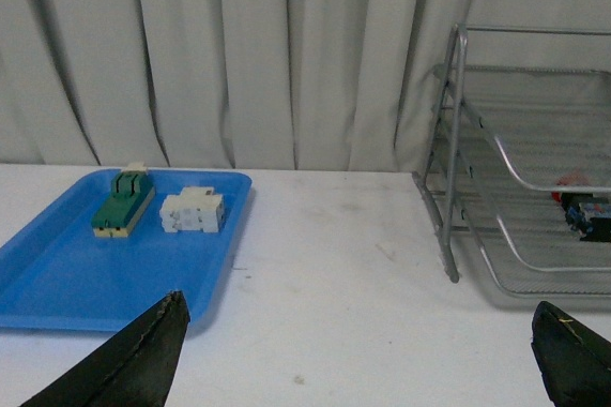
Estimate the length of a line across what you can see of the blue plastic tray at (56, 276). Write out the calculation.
Real size: about 26.9 cm
Opposite edges: (2, 248), (228, 252)
Size in the image = sqrt((228 - 2)^2 + (252 - 248)^2) = 226 px
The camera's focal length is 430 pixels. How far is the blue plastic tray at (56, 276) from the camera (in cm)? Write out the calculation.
Depth = focal length * real size / size in the image = 430 * 26.9 / 226 = 51.2 cm
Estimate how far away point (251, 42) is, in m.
0.61
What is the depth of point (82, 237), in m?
0.57
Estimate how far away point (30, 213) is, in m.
0.62
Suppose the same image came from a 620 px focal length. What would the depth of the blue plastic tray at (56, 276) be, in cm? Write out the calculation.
Depth = focal length * real size / size in the image = 620 * 26.9 / 226 = 73.8 cm
